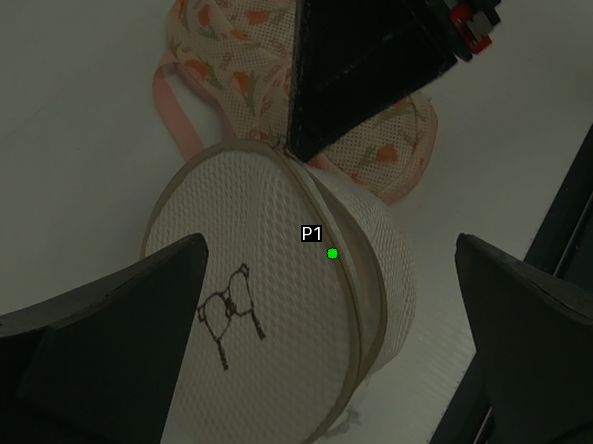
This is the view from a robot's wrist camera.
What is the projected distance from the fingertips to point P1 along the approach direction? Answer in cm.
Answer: 1.5 cm
